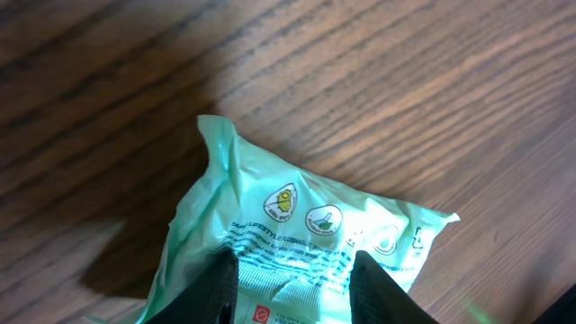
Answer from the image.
sensor-to-pixel (527, 56) distance (millimeters): 145
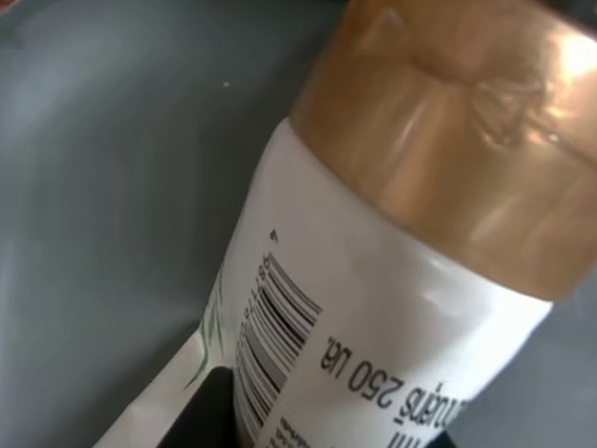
sensor-to-pixel (401, 404) distance (millimeters): 62
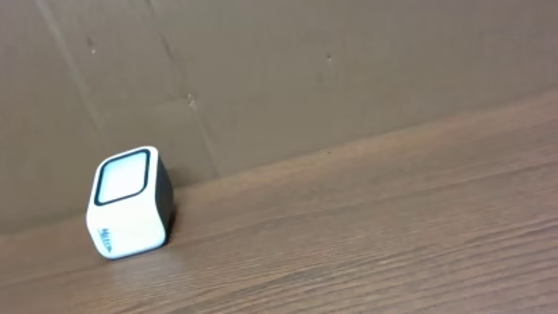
sensor-to-pixel (39, 36) distance (millimeters): 589
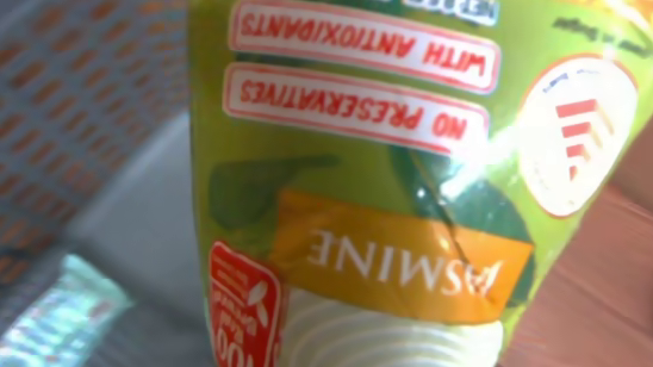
sensor-to-pixel (37, 12) distance (millimeters): 245
